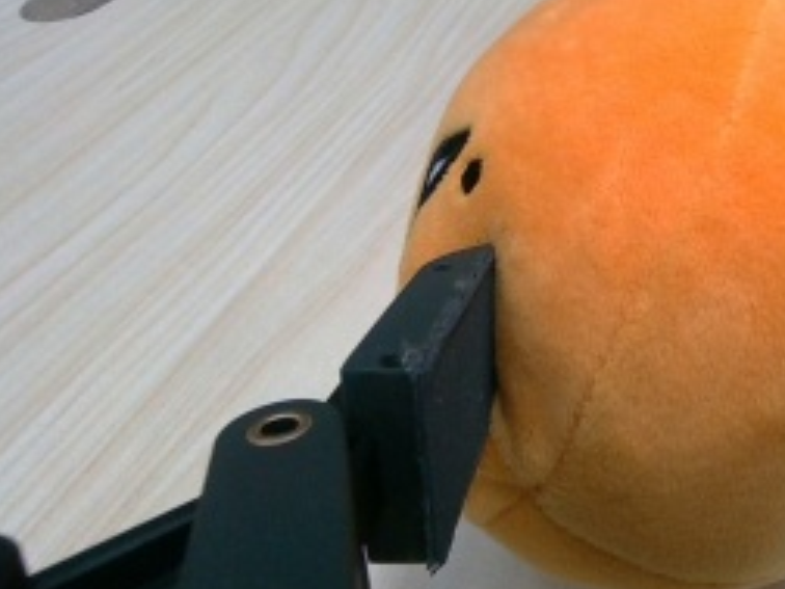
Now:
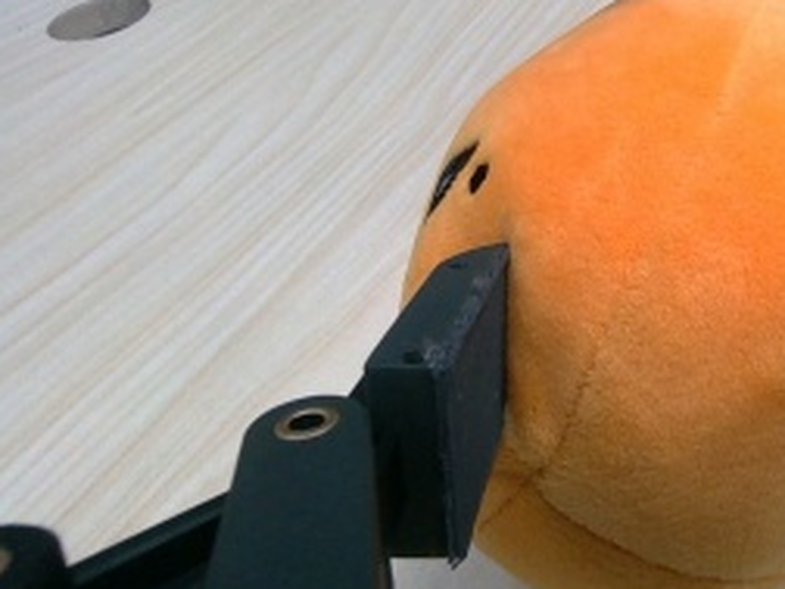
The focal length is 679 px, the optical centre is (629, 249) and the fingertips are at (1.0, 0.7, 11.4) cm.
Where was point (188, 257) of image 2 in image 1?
[186, 223]
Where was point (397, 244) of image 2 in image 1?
[395, 199]
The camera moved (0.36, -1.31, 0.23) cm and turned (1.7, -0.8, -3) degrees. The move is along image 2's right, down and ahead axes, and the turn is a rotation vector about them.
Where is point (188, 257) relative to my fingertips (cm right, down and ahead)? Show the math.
Match in image 1: (186, 223)
Lens distortion: small
Without the rotation = (186, 223) rotated by (-1.7, 0.8, 3) degrees = (201, 221)
Disparity in y = 221 - 257 = -36 px
Pixels from centre = 221 - 249 = -28 px
Depth = (focal length * move down - pixels from centre * move ahead) / disparity = (679 * (-1.31) - (-28) * 0.23) / (-36) = (-889.49 - (-6.44)) / (-36) = -883.05 / (-36) = 24.5 cm
Right of the camera ≈ -16.1 cm
Down from the camera ≈ 0.3 cm
Offset = (right, down, depth) - fingertips = (-16.1, 0.3, 24.5) - (1.0, 0.7, 11.4) = (-17.1, -0.4, 13.1) cm
Would closing now pinch that exact spot? no
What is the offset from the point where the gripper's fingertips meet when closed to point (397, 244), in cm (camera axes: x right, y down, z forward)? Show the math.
Match in image 1: (395, 199)
Lens distortion: small
Without the rotation = (395, 199) rotated by (-1.7, 0.8, 3) degrees = (408, 208)
Disparity in y = 208 - 244 = -36 px
Pixels from centre = 208 - 249 = -41 px
Depth = (focal length * move down - pixels from centre * move ahead) / disparity = (679 * (-1.31) - (-41) * 0.23) / (-36) = (-889.49 - (-9.43)) / (-36) = -880.06 / (-36) = 24.4 cm
Right of the camera = (x - centre x) * depth / focal length = (397 - 629) * 24.4 / 679 = -8.3 cm
Down from the camera = (y - centre y) * depth / focal length = (244 - 249) * 24.4 / 679 = -0.2 cm
Offset = (right, down, depth) - fingertips = (-8.3, -0.2, 24.4) - (1.0, 0.7, 11.4) = (-9.3, -0.9, 13.0) cm
Would closing now pinch that exact spot? no
